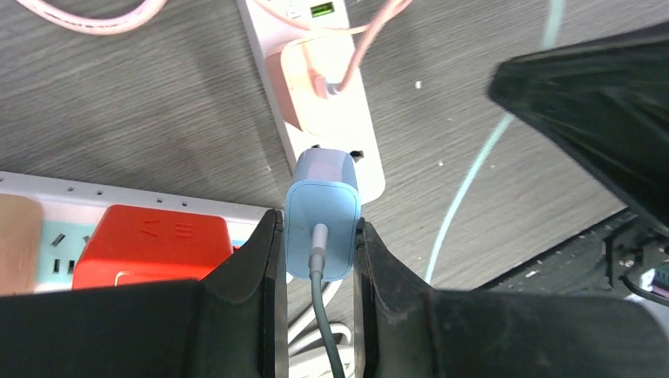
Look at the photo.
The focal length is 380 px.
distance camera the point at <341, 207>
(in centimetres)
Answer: Maybe 13.4 cm.
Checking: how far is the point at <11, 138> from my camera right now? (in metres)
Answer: Approximately 0.187 m.
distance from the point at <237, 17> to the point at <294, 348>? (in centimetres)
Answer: My estimate is 22.3 cm.
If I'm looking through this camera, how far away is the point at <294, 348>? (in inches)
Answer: Somewhere near 10.8 in.
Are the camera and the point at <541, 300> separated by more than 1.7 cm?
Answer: yes
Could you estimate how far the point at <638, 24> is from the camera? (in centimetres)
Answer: Looks like 30.4 cm.
